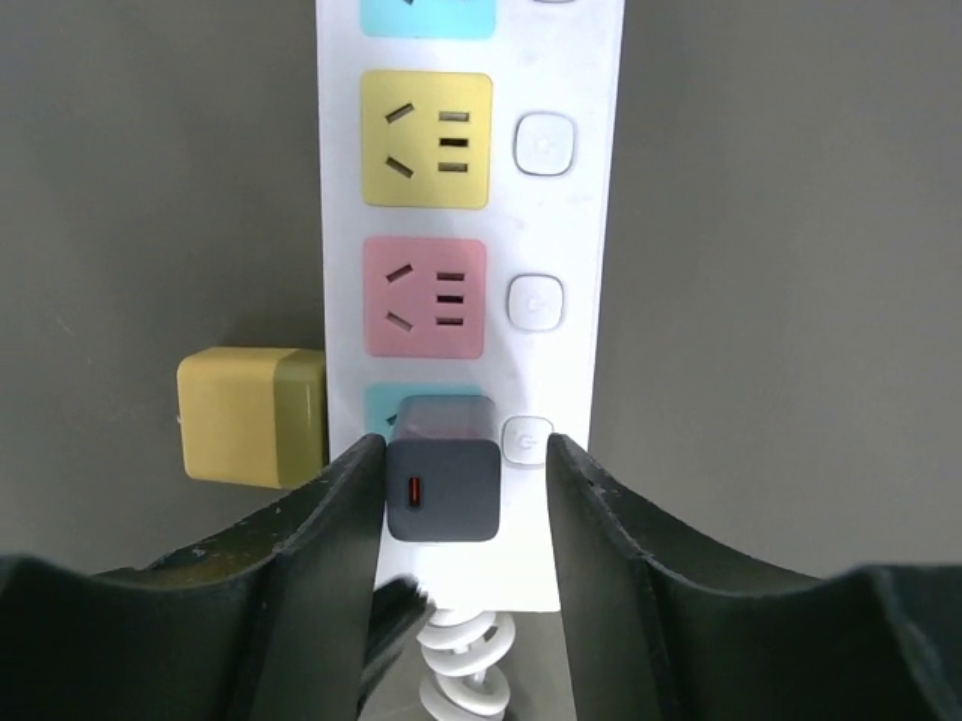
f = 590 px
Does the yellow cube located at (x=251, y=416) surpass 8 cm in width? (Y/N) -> N
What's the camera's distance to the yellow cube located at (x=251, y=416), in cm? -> 17.4
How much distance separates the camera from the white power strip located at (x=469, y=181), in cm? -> 15.6
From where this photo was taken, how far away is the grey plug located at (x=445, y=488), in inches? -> 5.6
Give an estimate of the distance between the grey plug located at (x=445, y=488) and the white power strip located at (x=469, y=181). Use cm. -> 8.0
